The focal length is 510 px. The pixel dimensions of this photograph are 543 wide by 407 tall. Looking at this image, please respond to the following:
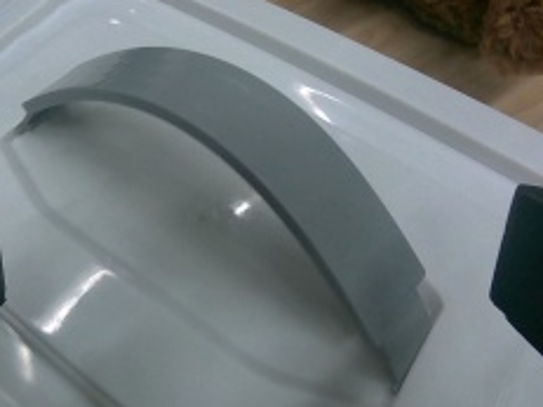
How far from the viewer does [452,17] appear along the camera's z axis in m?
0.351

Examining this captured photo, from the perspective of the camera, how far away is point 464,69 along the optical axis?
1.216 feet

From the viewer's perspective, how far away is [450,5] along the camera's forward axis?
344mm

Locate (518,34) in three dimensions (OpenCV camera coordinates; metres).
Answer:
(0.127, -0.088, 0.281)

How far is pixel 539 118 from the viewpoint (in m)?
0.354

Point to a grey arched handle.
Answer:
(266,158)

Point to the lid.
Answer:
(90, 264)

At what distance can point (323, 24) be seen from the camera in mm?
381

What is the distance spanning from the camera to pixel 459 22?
1.153ft

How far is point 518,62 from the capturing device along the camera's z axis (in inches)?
11.23

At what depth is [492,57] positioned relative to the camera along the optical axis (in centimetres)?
29.3
